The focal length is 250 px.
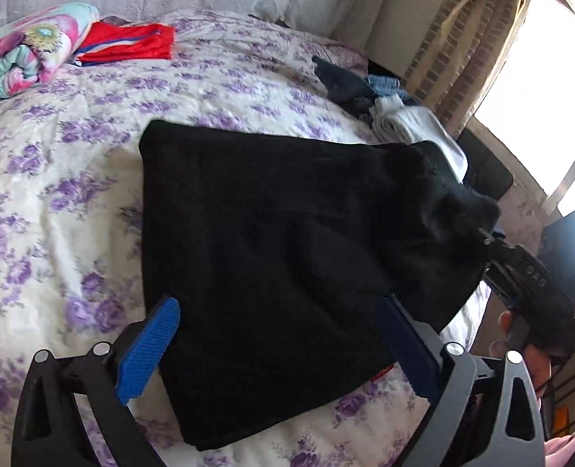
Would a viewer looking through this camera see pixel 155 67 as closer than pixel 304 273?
No

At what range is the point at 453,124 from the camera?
649 millimetres

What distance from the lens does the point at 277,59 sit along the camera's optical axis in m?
0.571

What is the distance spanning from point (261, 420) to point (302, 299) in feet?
0.235

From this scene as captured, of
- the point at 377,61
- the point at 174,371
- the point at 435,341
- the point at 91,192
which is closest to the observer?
the point at 435,341

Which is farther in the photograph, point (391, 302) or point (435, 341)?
point (391, 302)

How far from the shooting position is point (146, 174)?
15.3 centimetres

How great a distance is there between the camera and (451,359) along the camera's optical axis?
0.187 feet

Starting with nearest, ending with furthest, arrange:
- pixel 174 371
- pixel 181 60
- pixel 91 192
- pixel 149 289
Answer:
pixel 174 371 < pixel 149 289 < pixel 91 192 < pixel 181 60

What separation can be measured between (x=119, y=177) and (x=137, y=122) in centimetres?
9.5

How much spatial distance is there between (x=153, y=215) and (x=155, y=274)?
39 millimetres

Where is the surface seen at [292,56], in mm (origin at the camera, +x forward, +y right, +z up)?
(602, 20, 532)

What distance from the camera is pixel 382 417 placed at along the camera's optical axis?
0.377 feet

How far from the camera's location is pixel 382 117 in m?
0.460

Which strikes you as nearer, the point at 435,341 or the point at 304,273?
the point at 435,341

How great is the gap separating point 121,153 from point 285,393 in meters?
0.219

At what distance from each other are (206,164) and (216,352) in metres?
0.130

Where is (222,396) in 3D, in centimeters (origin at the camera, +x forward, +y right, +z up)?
(9.3, -2.9, -7.6)

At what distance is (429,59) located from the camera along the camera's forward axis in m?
0.569

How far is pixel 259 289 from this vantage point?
0.433 feet

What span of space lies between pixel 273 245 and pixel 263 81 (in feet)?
1.399

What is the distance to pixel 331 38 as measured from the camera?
0.729m

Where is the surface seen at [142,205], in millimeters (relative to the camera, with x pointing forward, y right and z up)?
(146, -98, 19)
